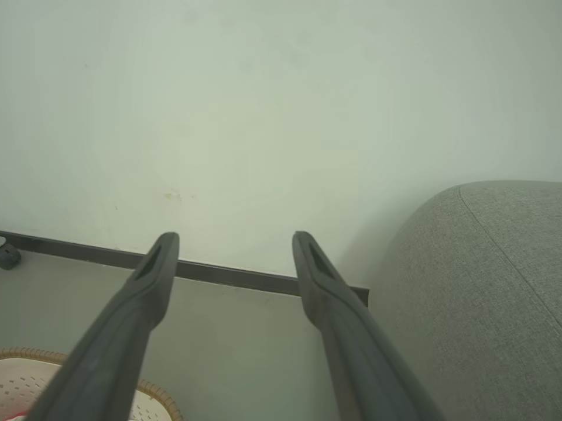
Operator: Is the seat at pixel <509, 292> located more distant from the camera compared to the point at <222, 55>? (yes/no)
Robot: no
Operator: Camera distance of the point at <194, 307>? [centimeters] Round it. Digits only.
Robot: 53
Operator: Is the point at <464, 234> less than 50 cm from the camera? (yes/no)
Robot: yes
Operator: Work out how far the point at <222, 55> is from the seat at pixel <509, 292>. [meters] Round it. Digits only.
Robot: 0.39
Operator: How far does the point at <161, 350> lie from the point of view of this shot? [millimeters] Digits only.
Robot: 451
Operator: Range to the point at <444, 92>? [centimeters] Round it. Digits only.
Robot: 37
